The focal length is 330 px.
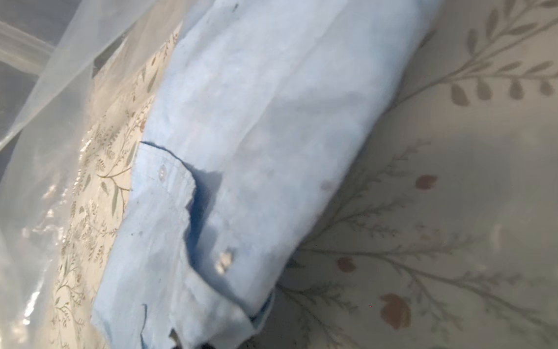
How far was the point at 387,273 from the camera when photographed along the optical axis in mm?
142

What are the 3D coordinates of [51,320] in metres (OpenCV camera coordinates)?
(-0.289, 0.176, 0.366)

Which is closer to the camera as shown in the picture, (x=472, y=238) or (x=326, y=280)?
(x=472, y=238)

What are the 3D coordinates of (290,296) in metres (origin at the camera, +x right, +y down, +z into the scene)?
(0.004, 0.055, 0.164)

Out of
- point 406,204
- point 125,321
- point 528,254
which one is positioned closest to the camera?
point 528,254

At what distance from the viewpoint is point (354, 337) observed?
142mm

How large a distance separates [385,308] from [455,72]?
87mm

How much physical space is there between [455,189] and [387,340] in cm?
5.6

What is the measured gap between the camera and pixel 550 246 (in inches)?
4.58

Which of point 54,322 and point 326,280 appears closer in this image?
point 326,280

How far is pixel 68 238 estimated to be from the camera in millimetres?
380

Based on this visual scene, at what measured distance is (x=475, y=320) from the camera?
4.81 inches

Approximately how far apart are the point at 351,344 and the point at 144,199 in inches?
6.11

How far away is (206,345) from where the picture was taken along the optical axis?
0.091 metres

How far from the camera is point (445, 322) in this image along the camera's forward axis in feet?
0.416

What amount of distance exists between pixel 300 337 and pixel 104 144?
336 millimetres

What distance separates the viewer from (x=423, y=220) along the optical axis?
0.454 feet

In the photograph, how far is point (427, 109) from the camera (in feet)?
0.481

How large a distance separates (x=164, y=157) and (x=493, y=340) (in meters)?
0.177

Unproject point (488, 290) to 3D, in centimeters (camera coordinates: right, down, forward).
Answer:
(6.2, 3.4, 12.2)

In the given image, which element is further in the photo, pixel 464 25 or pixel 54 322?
pixel 54 322

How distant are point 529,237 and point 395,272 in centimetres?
4.0

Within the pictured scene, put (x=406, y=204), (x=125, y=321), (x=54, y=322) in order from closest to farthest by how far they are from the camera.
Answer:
(x=406, y=204) → (x=125, y=321) → (x=54, y=322)
